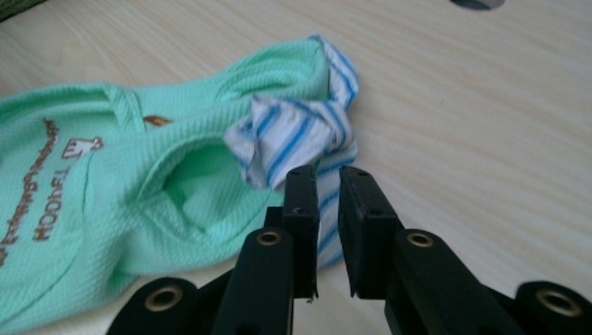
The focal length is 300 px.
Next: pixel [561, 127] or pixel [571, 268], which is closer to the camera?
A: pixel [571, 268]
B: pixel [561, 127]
A: pixel [571, 268]
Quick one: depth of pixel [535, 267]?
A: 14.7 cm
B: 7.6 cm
A: 14.7 cm
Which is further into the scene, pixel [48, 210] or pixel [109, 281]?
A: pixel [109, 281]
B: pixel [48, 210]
B: pixel [48, 210]
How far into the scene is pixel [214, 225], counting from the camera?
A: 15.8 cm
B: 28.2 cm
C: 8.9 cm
A: 15.8 cm
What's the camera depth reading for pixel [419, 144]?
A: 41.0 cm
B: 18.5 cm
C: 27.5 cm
B: 18.5 cm
